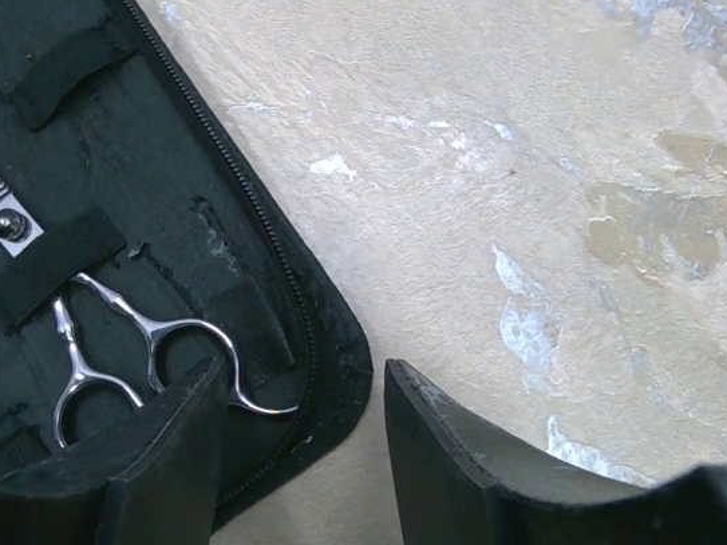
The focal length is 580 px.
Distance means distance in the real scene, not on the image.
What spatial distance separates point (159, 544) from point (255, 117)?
0.13 meters

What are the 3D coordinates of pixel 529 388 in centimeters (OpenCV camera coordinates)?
(4.5, 3.2, 16.3)

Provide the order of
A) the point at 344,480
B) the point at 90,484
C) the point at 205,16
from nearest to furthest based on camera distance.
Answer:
the point at 90,484
the point at 344,480
the point at 205,16

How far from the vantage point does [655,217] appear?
173mm

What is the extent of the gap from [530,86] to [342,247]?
0.07 m

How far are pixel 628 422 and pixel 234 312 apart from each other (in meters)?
0.11

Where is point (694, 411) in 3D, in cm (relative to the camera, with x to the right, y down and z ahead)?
(8.8, 3.7, 16.3)

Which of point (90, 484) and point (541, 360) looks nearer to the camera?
point (90, 484)

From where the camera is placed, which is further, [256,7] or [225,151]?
[256,7]

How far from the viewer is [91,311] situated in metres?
0.16

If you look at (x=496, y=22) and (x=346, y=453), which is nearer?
(x=346, y=453)

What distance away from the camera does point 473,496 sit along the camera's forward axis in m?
0.07

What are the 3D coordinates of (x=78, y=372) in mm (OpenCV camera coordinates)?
(-78, 28, 153)

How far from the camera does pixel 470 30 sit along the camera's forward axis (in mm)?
183

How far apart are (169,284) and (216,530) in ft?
0.22

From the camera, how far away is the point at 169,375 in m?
0.15

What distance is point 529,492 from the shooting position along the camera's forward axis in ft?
0.22

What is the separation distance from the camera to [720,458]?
0.16m

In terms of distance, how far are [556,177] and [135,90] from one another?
0.416 feet

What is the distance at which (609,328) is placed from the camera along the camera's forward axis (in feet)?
0.55

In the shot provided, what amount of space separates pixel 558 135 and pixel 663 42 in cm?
4.5

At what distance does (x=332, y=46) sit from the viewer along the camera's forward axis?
0.18 metres

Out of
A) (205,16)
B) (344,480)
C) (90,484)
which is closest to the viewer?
(90,484)
